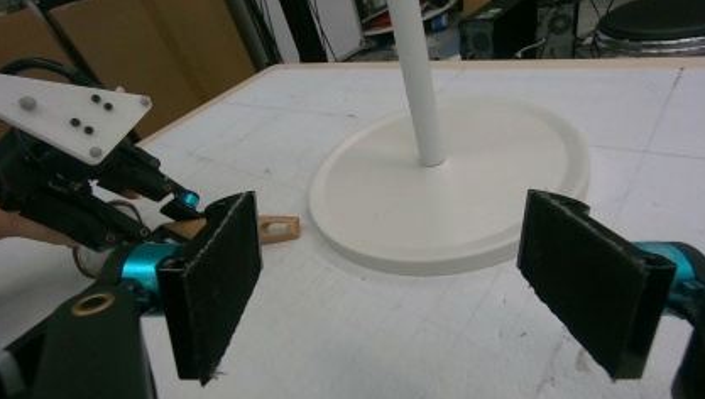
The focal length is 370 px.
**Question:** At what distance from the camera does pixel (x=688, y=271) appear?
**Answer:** 0.068 m

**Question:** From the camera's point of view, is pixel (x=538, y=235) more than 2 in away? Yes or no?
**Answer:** Yes

